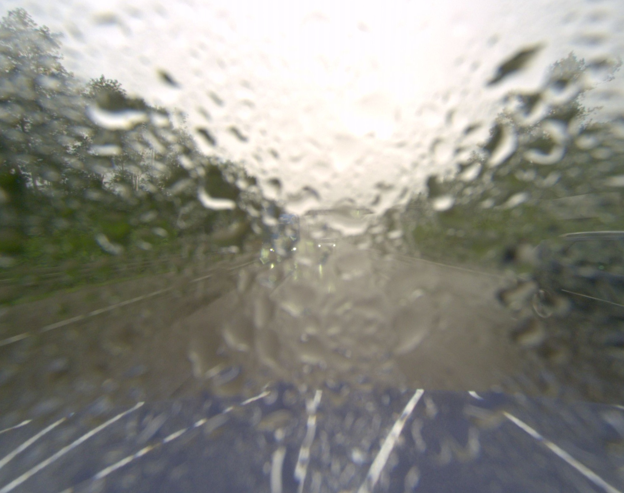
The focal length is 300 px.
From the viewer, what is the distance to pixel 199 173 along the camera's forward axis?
5226 cm

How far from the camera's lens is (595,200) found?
17.3m

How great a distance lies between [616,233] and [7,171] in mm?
51937

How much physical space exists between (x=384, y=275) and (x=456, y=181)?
227 feet

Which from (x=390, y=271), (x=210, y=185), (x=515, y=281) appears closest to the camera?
(x=515, y=281)

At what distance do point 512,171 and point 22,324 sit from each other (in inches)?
2363

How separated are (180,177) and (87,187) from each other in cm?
1272

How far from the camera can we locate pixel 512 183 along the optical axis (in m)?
49.0

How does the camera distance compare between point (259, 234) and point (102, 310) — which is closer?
point (102, 310)

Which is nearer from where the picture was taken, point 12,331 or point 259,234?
point 12,331

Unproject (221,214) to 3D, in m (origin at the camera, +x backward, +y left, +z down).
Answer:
(-42.46, 12.77, -4.57)

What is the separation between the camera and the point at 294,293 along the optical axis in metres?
9.22

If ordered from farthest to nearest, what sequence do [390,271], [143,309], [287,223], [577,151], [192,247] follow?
[577,151] > [192,247] > [287,223] > [390,271] > [143,309]

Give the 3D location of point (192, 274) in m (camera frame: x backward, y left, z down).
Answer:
(-15.84, 6.26, 1.48)

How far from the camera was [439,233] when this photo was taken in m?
18.5

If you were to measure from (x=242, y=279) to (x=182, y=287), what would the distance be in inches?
101

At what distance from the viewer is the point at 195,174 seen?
164 feet

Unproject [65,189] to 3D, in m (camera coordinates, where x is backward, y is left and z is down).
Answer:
(-36.31, 29.39, -6.88)

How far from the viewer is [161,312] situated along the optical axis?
7502mm

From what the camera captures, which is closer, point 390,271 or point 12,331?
point 12,331

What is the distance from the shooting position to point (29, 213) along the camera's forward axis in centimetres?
3535

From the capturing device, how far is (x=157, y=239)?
25.9 meters

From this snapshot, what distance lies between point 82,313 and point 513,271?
992cm
